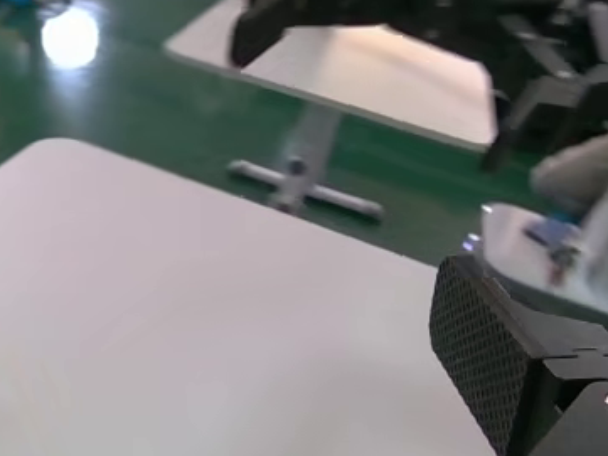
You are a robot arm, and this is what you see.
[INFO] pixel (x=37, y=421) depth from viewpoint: 53 cm
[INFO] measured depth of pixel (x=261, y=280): 78 cm
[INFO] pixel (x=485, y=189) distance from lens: 312 cm
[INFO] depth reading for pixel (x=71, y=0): 390 cm
